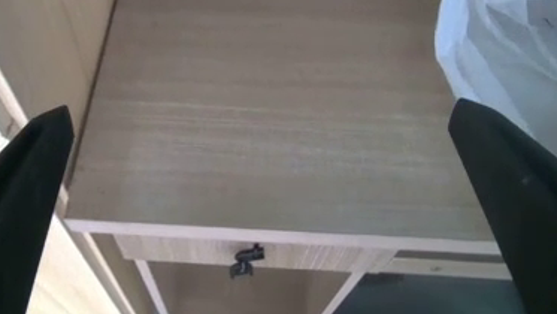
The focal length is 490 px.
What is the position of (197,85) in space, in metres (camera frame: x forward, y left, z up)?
(0.505, 0.084, 0.072)

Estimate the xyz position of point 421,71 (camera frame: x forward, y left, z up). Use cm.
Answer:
(55.3, -14.9, 9.1)

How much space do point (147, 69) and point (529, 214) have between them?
45.8 cm

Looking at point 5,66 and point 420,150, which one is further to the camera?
point 420,150

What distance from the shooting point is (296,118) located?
49.9 centimetres

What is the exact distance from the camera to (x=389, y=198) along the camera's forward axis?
0.464 metres

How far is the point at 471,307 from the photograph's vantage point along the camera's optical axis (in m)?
1.158

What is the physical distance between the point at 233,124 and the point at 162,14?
0.173m

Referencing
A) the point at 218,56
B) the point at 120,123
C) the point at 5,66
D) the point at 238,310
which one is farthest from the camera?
the point at 238,310

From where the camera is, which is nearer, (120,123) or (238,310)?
(120,123)

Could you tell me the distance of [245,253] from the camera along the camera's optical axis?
47.4cm

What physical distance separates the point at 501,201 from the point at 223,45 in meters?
0.457

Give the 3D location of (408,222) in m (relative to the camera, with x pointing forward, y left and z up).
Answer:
(0.453, -0.110, -0.056)

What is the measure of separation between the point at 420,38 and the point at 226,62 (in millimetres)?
222

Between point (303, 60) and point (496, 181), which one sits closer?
point (496, 181)

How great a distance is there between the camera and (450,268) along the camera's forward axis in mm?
576

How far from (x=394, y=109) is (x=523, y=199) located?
42.2 centimetres

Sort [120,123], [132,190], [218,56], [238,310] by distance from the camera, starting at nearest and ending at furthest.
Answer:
[132,190] < [120,123] < [218,56] < [238,310]

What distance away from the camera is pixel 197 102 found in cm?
49.5

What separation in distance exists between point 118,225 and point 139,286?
407 millimetres

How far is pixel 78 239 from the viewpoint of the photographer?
0.489 meters

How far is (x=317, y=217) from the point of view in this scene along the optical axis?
1.460 ft

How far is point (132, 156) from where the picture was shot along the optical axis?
1.490 feet
